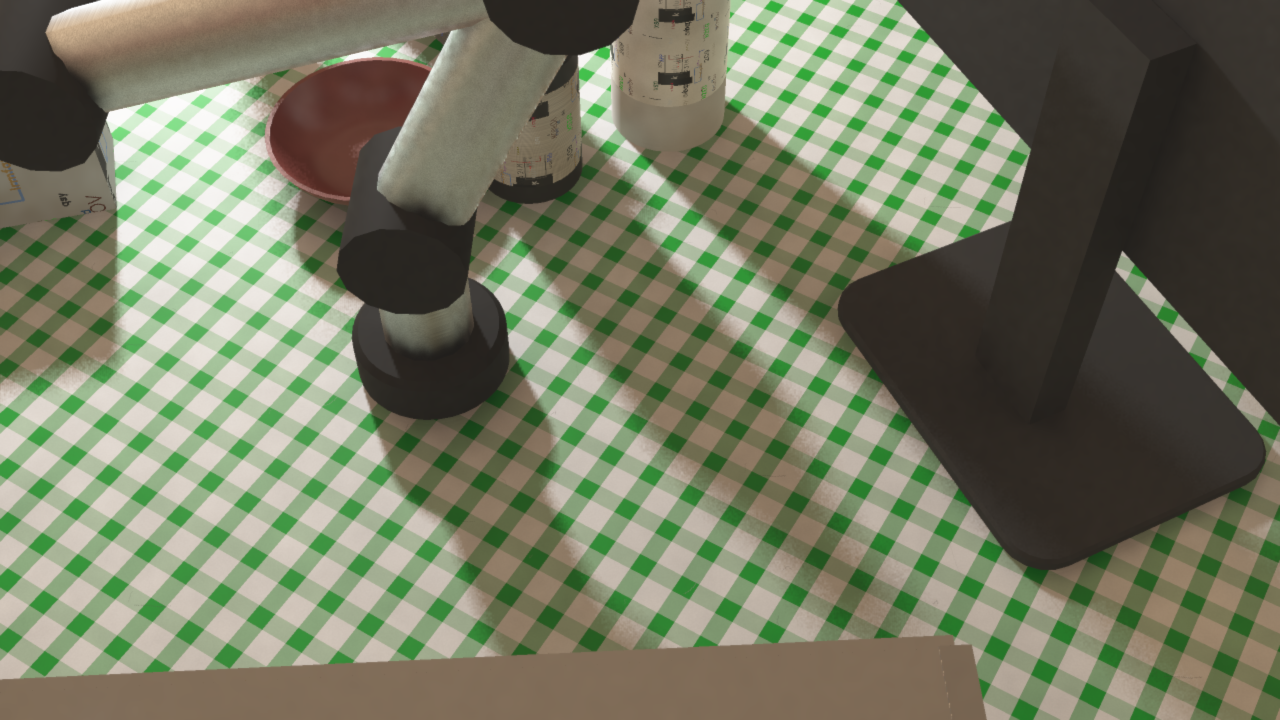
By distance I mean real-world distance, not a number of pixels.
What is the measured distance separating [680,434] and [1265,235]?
13.42 inches

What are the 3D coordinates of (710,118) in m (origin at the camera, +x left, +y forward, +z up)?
(-0.046, 1.033, 0.158)

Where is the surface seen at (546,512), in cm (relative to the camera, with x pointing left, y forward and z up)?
(5.1, 86.9, -8.4)

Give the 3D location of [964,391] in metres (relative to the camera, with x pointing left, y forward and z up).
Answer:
(-0.186, 0.907, -0.018)

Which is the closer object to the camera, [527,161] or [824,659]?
[824,659]

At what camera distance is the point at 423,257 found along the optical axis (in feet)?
2.636

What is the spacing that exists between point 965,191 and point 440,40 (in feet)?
1.239

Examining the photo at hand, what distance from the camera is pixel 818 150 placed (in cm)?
104.2

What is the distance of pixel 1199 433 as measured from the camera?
0.889 meters

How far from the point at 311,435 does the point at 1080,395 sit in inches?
17.34

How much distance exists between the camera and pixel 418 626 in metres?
0.826

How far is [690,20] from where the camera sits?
956mm

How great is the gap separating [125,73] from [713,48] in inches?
14.92

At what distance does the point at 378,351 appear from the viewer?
0.894 m

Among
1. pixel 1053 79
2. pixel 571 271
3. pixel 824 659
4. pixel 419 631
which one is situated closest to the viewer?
pixel 824 659

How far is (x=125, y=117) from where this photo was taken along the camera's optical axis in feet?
3.481

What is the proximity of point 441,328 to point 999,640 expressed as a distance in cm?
34.2

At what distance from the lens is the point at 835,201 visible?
1.013m

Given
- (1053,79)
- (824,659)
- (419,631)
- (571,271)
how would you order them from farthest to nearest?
(571,271), (419,631), (1053,79), (824,659)

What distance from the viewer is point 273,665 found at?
31.98 inches

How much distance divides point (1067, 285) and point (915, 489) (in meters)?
0.148

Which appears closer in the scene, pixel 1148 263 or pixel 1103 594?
pixel 1148 263
